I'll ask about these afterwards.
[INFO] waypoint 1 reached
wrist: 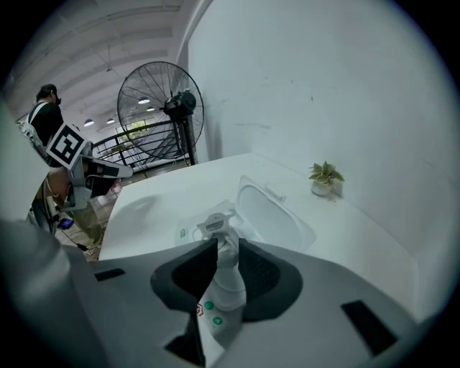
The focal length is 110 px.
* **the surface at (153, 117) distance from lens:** 200.4 centimetres
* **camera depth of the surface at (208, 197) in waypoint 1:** 26.1 centimetres
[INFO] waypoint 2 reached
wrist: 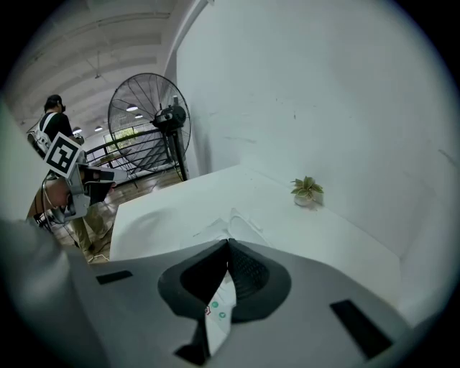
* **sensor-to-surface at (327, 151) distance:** 23.8 centimetres
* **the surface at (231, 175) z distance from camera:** 47.6 centimetres
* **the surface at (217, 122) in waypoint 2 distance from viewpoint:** 61.8 centimetres
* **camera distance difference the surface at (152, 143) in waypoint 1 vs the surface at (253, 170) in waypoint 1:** 178.1 centimetres
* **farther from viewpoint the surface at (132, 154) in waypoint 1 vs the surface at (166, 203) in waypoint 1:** the surface at (132, 154) in waypoint 1
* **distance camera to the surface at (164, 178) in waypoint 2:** 214.7 centimetres
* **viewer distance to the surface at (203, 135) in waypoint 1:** 109.1 centimetres
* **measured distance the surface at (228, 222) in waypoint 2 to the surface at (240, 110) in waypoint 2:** 48.3 centimetres
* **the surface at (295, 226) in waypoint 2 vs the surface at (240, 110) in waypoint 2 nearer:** the surface at (295, 226) in waypoint 2
